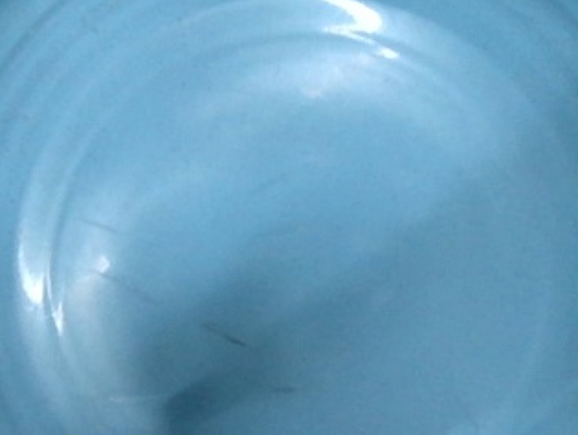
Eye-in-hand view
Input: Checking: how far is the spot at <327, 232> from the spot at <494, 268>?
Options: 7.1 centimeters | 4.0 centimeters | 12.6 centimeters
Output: 4.0 centimeters
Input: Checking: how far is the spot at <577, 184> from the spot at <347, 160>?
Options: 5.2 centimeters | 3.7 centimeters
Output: 5.2 centimeters
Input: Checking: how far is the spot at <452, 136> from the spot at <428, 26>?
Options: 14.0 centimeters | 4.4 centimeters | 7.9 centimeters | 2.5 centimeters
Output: 2.5 centimeters
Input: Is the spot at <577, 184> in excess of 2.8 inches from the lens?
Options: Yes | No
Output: Yes
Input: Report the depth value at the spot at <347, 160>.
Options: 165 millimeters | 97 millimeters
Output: 165 millimeters
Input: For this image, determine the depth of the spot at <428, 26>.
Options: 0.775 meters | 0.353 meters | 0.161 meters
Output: 0.161 meters
